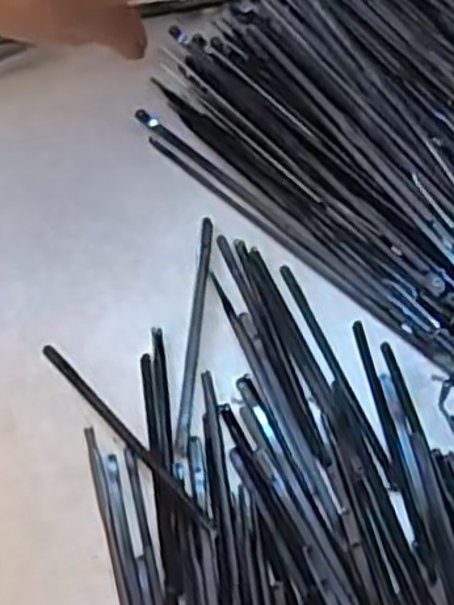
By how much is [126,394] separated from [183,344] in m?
0.030

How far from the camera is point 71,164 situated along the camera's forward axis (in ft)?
1.245

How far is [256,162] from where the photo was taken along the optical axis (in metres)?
0.370

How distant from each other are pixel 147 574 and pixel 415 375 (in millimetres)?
124

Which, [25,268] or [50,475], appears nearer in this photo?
[50,475]

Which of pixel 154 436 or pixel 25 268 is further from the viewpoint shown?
pixel 25 268

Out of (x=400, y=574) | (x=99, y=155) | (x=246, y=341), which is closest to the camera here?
(x=400, y=574)

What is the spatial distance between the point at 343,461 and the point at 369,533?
2.8cm

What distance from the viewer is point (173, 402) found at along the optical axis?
329mm

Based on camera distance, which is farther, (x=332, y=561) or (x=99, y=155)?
(x=99, y=155)

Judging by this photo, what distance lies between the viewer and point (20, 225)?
36.7 cm

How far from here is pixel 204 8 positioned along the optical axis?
409 mm

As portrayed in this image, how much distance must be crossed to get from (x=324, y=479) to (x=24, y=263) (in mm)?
151

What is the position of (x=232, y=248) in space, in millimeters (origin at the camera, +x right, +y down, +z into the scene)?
(3, -23, 357)

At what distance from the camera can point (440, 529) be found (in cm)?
30.4

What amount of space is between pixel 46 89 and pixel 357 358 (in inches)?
7.56

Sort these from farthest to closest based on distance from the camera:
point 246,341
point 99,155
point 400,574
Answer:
point 99,155 → point 246,341 → point 400,574

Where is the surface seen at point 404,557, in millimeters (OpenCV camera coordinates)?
(62, 88, 299)

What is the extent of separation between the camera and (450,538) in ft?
0.991

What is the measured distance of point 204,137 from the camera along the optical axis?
379 millimetres

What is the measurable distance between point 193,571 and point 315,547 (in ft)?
0.140

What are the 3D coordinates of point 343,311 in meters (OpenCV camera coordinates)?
(0.047, 0.003, 0.343)

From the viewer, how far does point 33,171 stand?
38.0cm
